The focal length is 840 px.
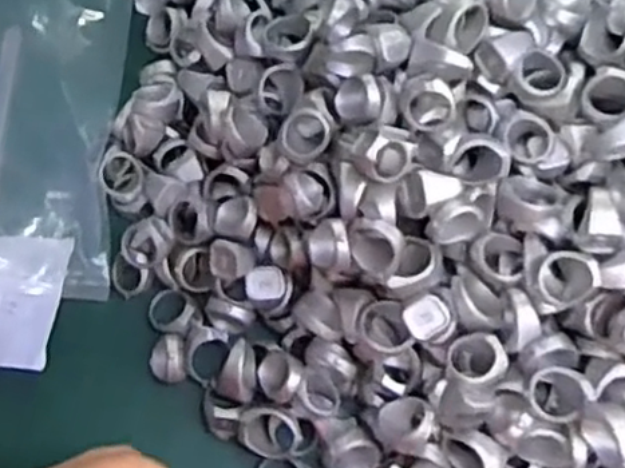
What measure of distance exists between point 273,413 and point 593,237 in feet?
0.549

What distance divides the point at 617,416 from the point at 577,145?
0.400ft

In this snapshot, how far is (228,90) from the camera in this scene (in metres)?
0.451

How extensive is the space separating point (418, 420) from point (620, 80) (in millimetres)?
183

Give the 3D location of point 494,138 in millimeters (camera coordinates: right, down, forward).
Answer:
(84, -47, 424)

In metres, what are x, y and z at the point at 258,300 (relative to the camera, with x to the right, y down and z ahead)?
(-0.029, 0.033, 0.431)

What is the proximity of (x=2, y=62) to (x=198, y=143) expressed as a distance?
132 millimetres

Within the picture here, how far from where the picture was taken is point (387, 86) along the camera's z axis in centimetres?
40.7

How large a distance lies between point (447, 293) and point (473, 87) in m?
0.102

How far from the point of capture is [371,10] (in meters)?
0.429

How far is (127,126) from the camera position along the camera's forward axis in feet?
1.492

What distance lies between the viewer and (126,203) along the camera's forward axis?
0.448m

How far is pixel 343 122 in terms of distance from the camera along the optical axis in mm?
411

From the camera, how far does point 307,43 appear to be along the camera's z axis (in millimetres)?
432

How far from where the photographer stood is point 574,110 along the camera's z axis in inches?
16.85

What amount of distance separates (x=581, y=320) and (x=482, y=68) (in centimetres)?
12.4

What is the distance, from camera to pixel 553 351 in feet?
1.347

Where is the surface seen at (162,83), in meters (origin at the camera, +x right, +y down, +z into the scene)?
(-0.083, -0.084, 0.456)
